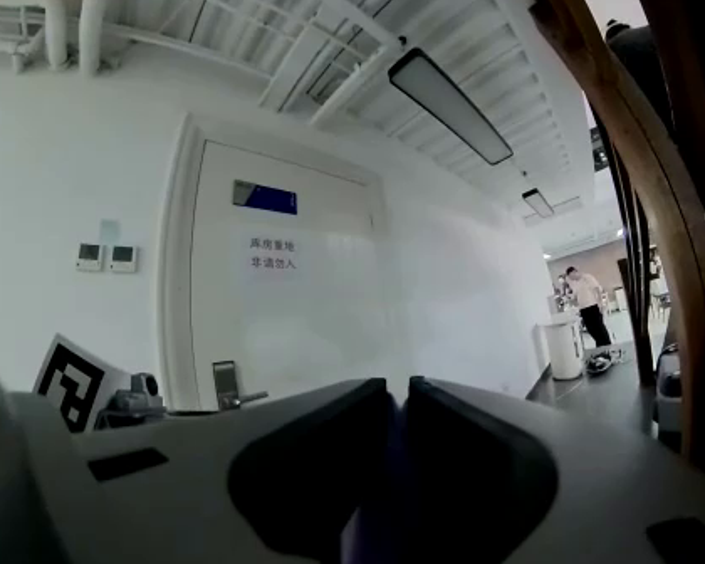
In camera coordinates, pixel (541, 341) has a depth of 9.4 feet.
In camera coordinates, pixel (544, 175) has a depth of 7.7 feet.
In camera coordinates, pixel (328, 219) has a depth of 4.0 feet.
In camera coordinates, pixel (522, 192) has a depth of 9.1 feet.
